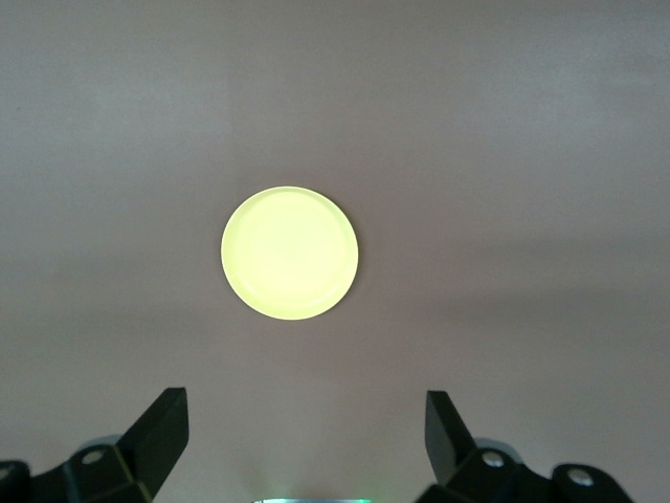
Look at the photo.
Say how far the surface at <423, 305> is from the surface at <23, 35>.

630 millimetres

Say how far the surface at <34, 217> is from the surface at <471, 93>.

617 millimetres

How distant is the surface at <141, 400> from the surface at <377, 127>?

541 millimetres

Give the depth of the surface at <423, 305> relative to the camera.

578 millimetres

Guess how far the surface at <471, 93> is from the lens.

511 millimetres

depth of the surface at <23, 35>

509 millimetres

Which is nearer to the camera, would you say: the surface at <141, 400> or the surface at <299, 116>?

The surface at <299, 116>

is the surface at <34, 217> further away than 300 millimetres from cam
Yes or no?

Yes

